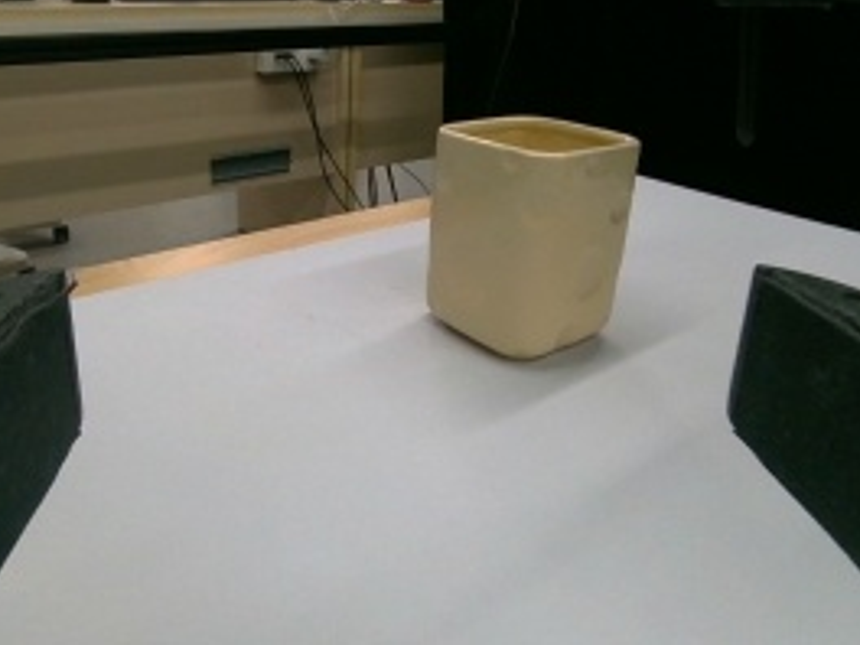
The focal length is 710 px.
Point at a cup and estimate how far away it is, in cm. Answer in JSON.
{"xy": [535, 174], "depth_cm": 32.1}
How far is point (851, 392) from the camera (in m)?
0.074
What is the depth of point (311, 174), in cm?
171.1
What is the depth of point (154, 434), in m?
0.302
